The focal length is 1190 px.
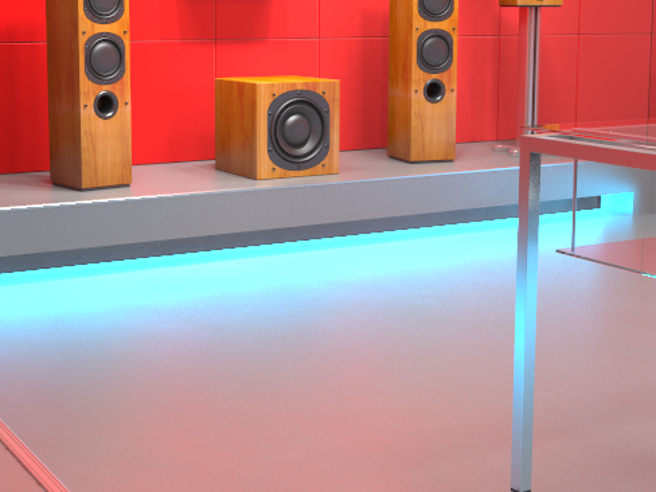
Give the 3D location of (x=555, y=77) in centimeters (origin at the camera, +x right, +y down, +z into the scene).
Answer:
(112, -83, 587)

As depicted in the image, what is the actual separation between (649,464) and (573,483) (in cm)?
19

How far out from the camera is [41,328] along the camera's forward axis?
10.8 ft

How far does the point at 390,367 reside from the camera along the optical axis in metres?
2.98

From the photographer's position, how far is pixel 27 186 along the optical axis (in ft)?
13.8

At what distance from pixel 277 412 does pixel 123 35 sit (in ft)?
6.28

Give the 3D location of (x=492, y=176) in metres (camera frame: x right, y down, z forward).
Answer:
(0.65, -0.28, 4.74)

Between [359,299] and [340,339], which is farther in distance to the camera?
[359,299]

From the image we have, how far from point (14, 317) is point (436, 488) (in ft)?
5.30

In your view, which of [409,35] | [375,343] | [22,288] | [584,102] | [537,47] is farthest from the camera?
[584,102]

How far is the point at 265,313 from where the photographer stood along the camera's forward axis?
348 cm

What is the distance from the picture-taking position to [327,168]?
14.9 ft

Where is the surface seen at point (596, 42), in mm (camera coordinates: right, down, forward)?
(1339, -1019, 5966)

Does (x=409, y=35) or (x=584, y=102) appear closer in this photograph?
(x=409, y=35)

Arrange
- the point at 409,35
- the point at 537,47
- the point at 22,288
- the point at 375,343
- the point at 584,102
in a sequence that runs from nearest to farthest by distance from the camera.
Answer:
the point at 375,343, the point at 22,288, the point at 409,35, the point at 537,47, the point at 584,102

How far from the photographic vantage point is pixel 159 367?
2.96 metres

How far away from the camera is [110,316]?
3.43 m

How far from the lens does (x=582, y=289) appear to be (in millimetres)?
3816

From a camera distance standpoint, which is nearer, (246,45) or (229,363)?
(229,363)

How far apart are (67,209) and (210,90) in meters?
1.24

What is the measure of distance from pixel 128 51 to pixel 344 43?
1.34 meters

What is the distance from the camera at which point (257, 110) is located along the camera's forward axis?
4.34 metres

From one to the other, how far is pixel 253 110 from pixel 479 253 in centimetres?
97
